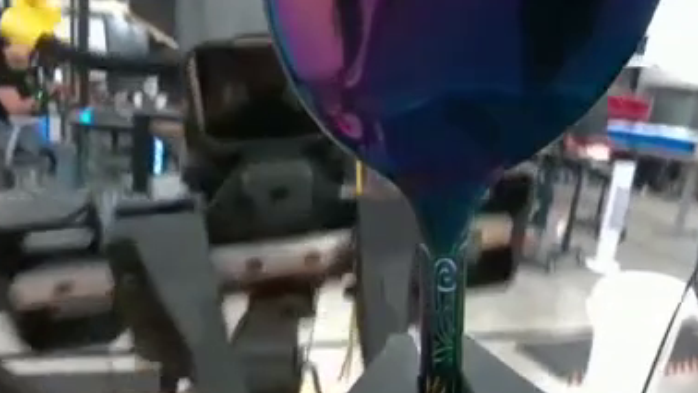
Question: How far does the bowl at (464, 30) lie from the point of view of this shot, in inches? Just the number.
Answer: 3.1

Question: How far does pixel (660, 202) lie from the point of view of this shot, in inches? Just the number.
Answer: 206.3

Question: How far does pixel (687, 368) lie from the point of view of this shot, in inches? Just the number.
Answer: 128.7

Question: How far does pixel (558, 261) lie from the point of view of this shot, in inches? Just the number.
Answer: 206.3

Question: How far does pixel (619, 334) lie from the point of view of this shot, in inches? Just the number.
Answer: 91.9

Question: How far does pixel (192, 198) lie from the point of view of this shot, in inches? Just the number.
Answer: 7.4

